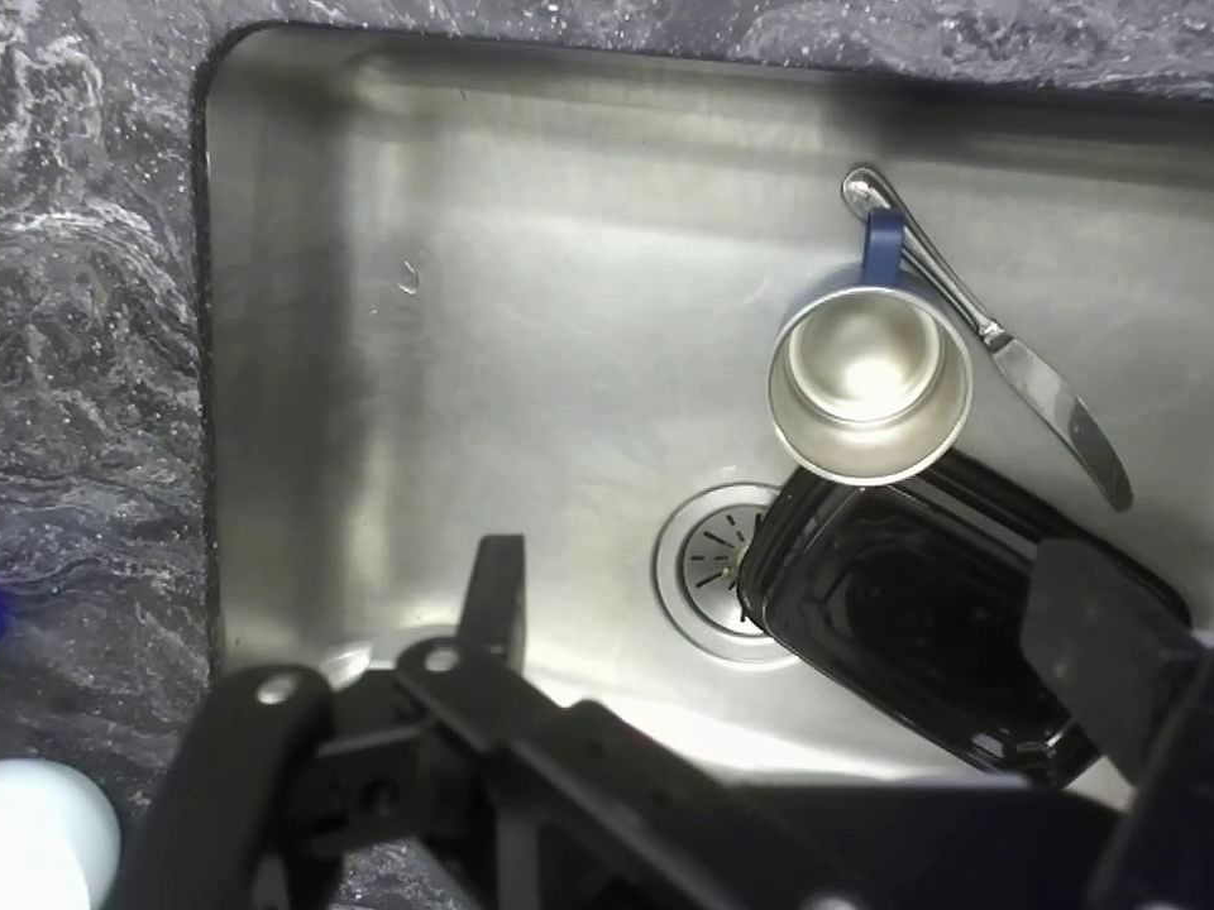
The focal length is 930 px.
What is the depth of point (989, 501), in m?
0.48
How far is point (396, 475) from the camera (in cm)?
59.2
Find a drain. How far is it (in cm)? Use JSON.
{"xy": [705, 539], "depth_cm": 55.2}
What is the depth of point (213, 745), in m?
0.10
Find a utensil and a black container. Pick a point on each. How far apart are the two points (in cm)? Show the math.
Utensil: at (1031, 374), depth ≈ 47.7 cm
Black container: at (884, 566), depth ≈ 48.4 cm
Difference in the image plane ≈ 12.4 cm
Depth difference = 48.4 − 47.7 = 0.7 cm
Distance = √(difference in the image plane² + depth difference²) = √(12.4² + 0.7²) = 12.4 cm
